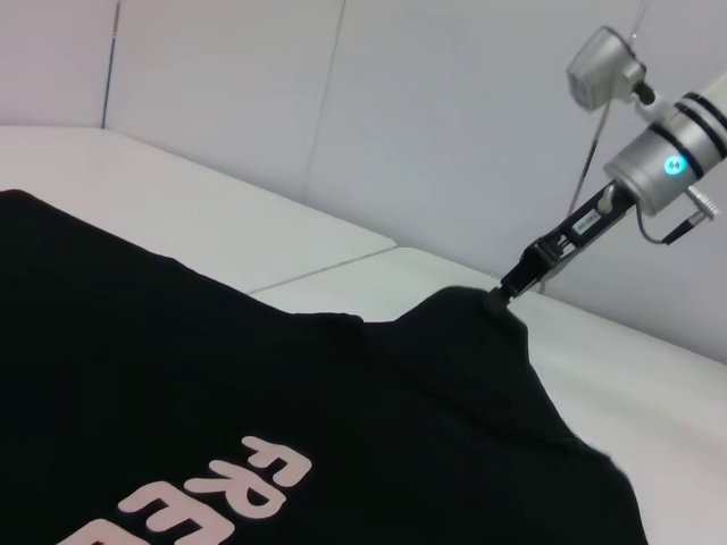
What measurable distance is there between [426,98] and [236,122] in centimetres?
28.5

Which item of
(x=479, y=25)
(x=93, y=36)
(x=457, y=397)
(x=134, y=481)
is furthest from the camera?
(x=93, y=36)

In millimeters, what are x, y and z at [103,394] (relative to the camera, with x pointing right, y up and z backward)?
(-152, -71, -420)

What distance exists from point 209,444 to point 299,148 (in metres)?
0.627

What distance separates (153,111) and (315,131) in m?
0.266

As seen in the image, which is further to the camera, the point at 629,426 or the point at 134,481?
the point at 629,426

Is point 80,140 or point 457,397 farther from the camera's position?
point 80,140

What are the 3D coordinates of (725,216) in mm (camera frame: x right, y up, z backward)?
(398, 65, -752)

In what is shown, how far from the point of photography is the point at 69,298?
526mm

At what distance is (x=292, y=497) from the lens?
0.371m

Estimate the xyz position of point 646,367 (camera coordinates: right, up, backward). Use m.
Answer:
(0.296, -0.093, -0.709)

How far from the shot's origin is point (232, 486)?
14.47 inches

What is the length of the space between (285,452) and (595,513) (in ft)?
0.625

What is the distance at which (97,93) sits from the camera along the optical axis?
103.7cm

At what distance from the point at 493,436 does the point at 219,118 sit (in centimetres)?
68.9

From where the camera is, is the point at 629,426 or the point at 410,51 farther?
the point at 410,51

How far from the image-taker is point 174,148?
104.0cm

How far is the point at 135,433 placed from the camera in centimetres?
39.0

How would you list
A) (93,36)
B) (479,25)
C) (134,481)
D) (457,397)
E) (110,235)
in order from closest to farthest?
(134,481), (457,397), (110,235), (479,25), (93,36)

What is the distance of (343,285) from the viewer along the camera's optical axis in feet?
2.324

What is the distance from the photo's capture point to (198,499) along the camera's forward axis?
35.1 cm

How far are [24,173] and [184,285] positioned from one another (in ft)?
1.029

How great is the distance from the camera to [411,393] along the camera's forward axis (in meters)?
0.502
